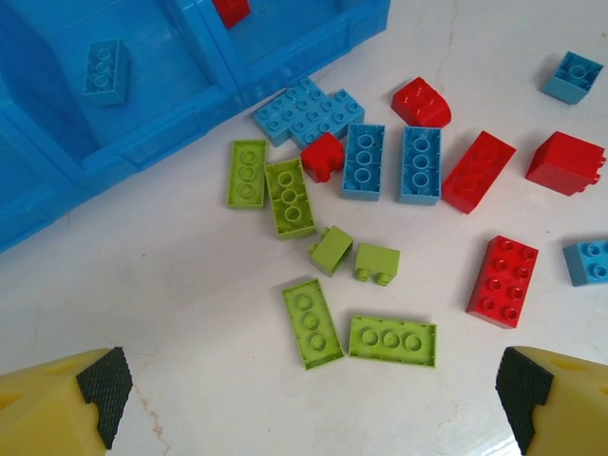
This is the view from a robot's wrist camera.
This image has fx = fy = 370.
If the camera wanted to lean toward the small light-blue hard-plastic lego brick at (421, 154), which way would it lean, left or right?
right
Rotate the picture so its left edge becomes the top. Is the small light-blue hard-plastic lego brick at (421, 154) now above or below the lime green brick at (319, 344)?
below
